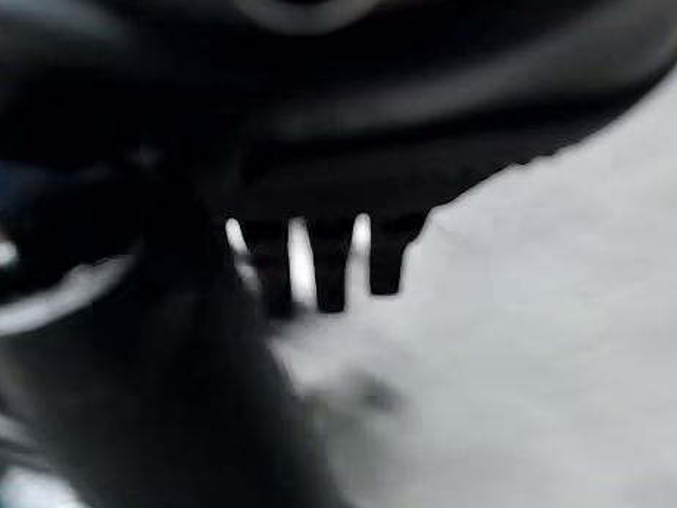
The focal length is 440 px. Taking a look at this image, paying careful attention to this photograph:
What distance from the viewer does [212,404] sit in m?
0.065

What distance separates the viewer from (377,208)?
0.076 meters

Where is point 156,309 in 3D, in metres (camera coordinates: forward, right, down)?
(0.058, -0.024, 0.007)

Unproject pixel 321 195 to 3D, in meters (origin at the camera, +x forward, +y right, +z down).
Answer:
(0.070, -0.003, -0.009)

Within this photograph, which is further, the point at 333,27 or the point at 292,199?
the point at 292,199

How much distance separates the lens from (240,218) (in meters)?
0.076

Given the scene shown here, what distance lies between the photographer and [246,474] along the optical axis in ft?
0.232

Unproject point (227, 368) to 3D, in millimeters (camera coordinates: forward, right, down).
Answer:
(66, -17, 18)

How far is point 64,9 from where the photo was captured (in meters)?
0.045

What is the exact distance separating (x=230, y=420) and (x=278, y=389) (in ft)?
0.040

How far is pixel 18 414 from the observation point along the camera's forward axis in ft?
0.197

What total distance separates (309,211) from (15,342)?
4.6 cm

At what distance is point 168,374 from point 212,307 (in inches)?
0.44

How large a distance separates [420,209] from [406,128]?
0.024 m

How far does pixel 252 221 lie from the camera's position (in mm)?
77

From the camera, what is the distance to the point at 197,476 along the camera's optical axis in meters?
0.066

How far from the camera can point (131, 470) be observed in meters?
0.062

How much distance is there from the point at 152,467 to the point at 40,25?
5.7 centimetres

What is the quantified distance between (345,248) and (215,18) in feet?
0.277
